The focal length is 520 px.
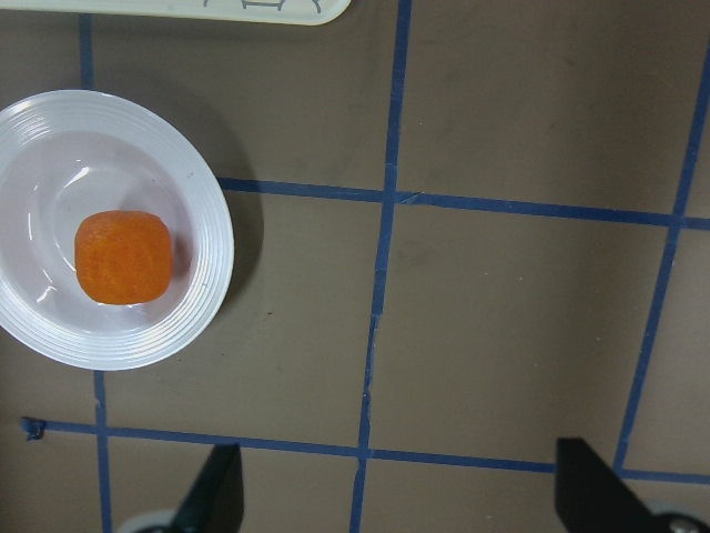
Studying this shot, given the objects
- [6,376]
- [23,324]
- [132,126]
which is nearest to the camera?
[132,126]

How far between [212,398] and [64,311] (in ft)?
0.477

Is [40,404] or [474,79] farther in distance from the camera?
[40,404]

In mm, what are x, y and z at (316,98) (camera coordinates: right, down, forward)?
(-32, -132, 405)

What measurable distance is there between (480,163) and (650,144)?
0.441 feet

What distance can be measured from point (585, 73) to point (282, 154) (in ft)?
0.800

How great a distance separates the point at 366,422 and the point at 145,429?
0.207 m

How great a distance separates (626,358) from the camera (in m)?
0.455

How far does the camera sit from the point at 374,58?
15.61 inches

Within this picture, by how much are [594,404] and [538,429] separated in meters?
0.054

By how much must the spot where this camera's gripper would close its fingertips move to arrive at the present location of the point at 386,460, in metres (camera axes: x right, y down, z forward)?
(0.016, 0.125, 0.326)

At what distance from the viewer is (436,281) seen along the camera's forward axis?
17.34 inches

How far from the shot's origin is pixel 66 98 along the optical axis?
37.7 centimetres

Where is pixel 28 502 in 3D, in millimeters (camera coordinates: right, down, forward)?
(-326, 233, 506)

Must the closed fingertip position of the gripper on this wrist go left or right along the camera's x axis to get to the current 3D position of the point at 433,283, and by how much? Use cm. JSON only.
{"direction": "right", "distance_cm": 5.3}

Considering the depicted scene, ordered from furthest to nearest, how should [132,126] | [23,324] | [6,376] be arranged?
[6,376], [23,324], [132,126]

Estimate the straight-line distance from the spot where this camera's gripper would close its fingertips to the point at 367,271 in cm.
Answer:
28.4

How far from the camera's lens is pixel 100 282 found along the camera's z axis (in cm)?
37.3

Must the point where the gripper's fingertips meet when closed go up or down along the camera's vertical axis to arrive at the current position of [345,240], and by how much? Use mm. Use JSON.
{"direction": "up", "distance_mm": 80}

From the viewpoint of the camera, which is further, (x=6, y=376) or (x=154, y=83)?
(x=6, y=376)

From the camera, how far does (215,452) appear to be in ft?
0.456

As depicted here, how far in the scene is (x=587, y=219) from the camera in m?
0.425

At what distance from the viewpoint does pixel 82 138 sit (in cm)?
39.1

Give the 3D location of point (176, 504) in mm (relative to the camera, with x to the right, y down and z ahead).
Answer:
(-176, 233, 503)

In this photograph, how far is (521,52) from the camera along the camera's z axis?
0.393 metres

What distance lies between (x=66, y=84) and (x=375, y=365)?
1.125ft
